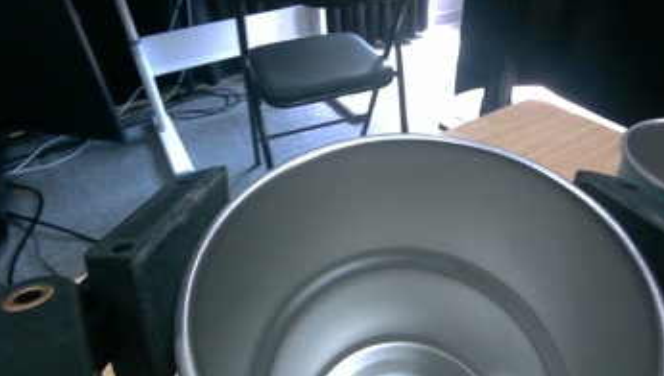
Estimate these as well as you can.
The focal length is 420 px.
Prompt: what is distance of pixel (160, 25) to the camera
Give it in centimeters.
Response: That's 177 centimeters.

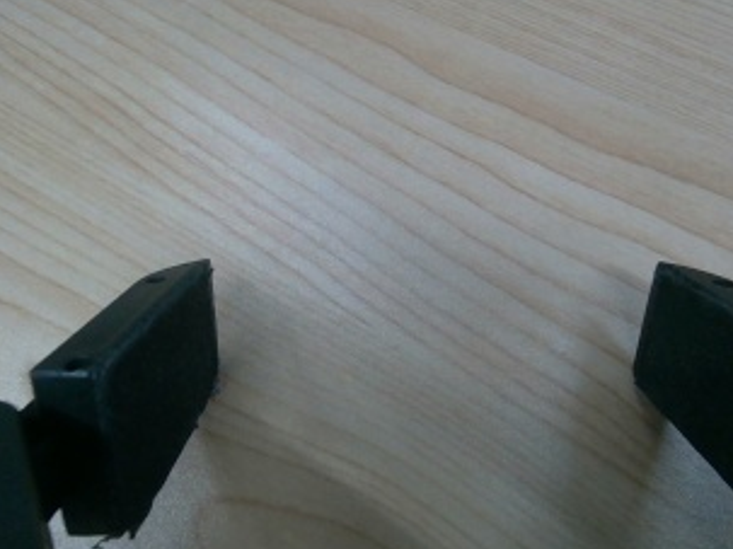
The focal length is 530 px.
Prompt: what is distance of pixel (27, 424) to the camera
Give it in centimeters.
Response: That's 6 centimeters.

